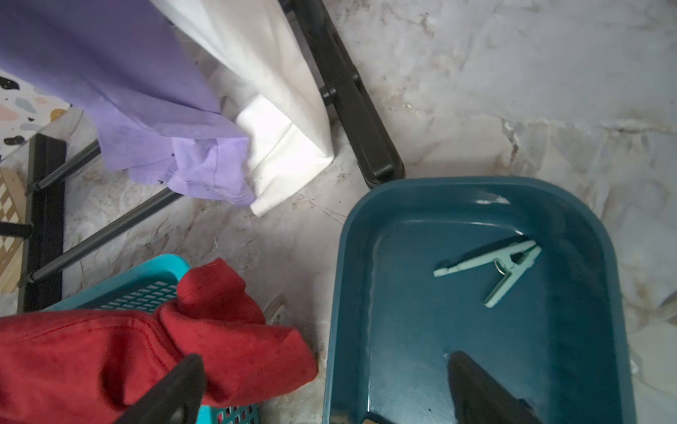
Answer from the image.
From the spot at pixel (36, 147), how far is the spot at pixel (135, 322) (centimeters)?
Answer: approx. 54.5 centimeters
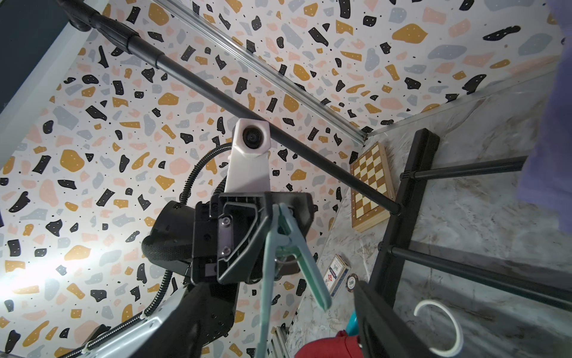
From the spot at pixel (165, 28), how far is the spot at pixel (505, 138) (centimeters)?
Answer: approx. 91.3 centimeters
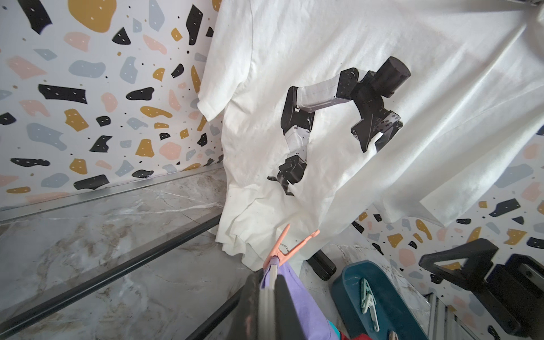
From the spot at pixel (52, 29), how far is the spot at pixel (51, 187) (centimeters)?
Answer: approx. 26.2 centimeters
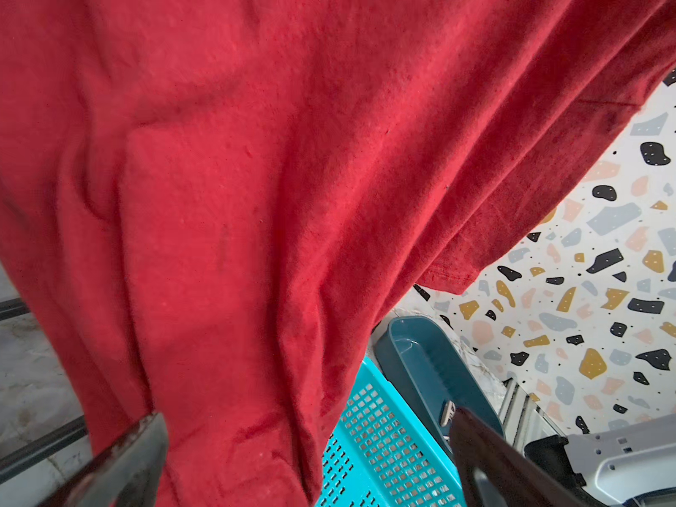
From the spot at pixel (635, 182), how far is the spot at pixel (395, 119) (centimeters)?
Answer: approx. 67.9 centimeters
